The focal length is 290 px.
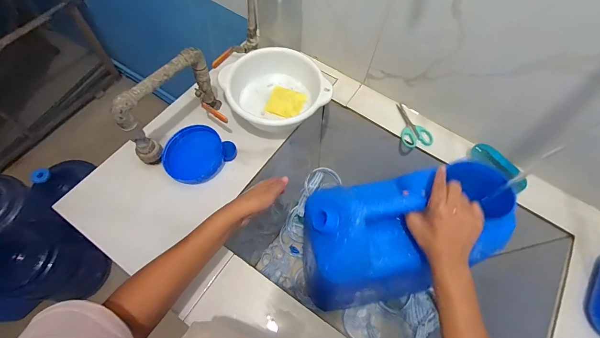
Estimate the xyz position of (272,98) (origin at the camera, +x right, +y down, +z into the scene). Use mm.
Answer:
(-63, -157, 657)

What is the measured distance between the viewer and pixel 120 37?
5.222 ft

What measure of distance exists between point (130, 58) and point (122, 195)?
1.446m

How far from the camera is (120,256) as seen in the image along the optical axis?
501 millimetres

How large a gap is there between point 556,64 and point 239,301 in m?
0.640

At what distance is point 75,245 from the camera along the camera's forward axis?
103.0 centimetres

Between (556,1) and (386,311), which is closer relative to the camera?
(556,1)

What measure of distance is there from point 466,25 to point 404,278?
1.467ft

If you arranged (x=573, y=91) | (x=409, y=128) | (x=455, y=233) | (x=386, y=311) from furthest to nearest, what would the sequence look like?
(x=386, y=311) > (x=409, y=128) > (x=573, y=91) > (x=455, y=233)

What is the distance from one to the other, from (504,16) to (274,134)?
0.450 meters

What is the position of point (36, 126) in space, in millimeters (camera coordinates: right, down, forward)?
(-1397, -227, 1554)

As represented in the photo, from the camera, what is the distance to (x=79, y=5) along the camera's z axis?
1.470m

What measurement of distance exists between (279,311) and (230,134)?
0.374m

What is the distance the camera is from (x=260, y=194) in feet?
1.625

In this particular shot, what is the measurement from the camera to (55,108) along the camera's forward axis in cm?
159.1

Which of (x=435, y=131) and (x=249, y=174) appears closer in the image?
(x=249, y=174)

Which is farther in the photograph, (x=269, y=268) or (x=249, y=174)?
(x=269, y=268)

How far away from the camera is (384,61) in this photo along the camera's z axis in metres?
0.642

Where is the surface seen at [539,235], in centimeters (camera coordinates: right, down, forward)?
(51.9, 14.4, 63.3)

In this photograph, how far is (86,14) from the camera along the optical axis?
1507mm

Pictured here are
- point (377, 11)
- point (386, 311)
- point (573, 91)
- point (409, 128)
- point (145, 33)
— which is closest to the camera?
point (573, 91)

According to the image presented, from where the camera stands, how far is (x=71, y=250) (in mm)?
1029

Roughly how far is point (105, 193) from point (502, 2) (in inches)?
29.48
